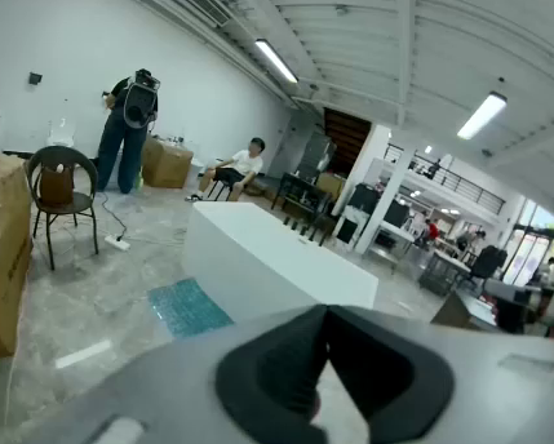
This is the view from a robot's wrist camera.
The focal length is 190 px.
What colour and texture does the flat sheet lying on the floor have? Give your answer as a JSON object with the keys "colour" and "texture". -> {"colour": "teal", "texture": "bumpy, like bubble wrap"}
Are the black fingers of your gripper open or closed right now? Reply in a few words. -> Open, at least partly
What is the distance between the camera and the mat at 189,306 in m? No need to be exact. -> Approximately 1.3 m.
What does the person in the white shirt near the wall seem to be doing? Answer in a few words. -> Sitting on a seat
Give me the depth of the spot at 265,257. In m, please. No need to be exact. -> Approximately 1.2 m.
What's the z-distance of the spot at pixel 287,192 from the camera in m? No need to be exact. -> Approximately 4.1 m.
